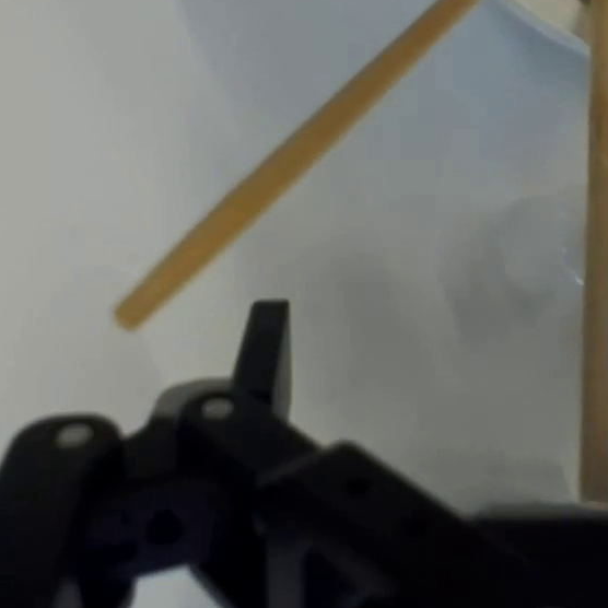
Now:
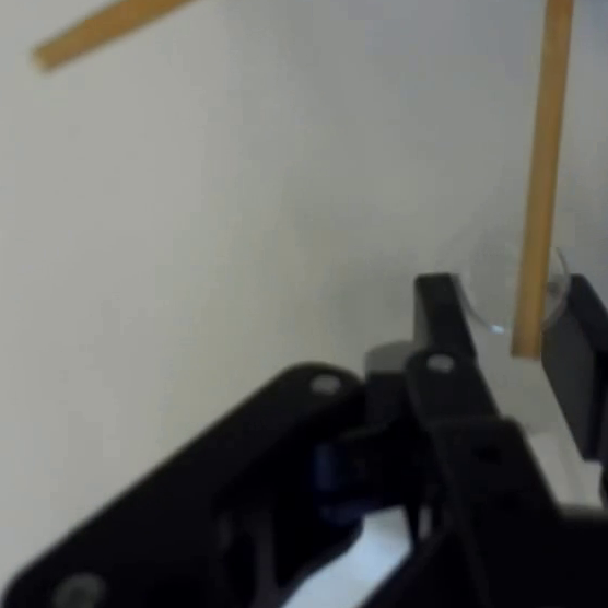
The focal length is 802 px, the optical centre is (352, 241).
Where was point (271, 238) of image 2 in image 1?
hidden
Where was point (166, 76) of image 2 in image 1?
[170, 160]
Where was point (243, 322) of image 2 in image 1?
hidden
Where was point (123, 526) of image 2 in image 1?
on the gripper
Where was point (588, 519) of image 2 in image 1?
on the gripper
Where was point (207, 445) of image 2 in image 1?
on the gripper
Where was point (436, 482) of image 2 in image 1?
on the gripper
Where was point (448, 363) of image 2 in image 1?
on the gripper
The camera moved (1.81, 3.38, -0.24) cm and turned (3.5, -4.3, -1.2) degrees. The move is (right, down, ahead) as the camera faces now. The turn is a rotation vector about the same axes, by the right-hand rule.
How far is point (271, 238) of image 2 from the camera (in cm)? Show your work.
In image 1: hidden, so can't triangulate
Depth by eye ≈ 20.9 cm
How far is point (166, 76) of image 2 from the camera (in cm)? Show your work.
In image 1: (170, 160)
Lens distortion: small
Without the rotation = (170, 160) rotated by (-3.5, 4.3, 1.2) degrees = (234, 207)
Parallax in y = 207 - 76 = 131 px
Pixels from centre = 207 - 241 = -34 px
Depth = (focal length * move down - pixels from centre * move ahead) / parallax = (802 * 3.38 - (-34) * (-0.24)) / 131 = (2710.76 - 8.16) / 131 = 2702.6 / 131 = 20.6 cm
